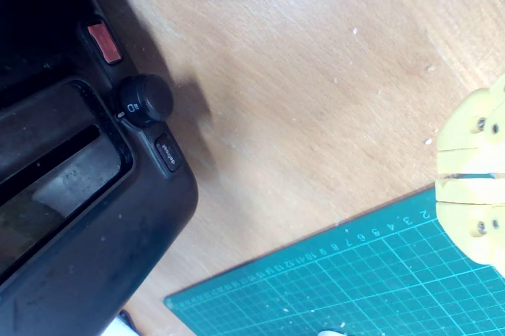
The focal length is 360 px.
- Should the camera swing left or right to bring the dial toward the centre of the view?
= left
- Which side edge of the frame is the dial farthest from: right or left?
= right
